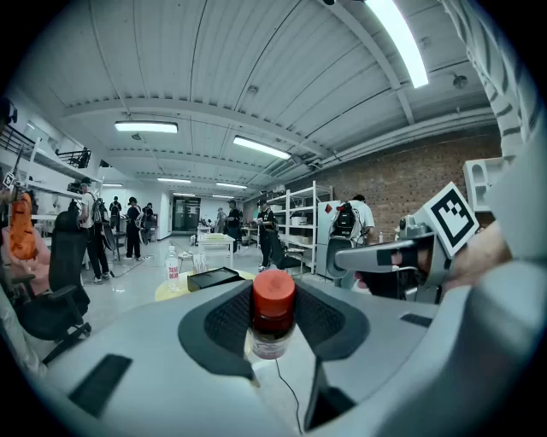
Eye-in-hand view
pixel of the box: x=218, y=277
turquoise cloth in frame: 0
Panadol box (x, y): not in frame
